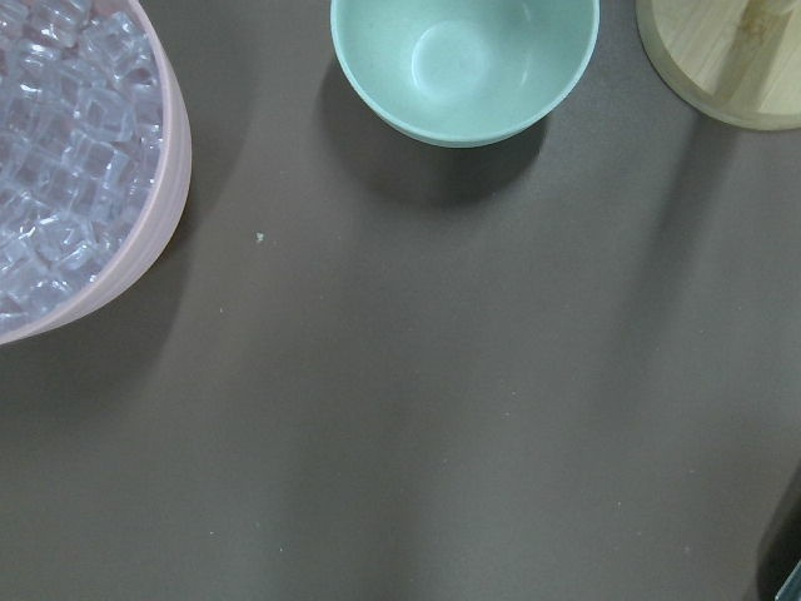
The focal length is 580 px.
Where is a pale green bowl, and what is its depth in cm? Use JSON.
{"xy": [463, 64], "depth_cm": 33.9}
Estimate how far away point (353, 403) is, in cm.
33.3
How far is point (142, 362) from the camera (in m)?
0.341
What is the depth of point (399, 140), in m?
0.345
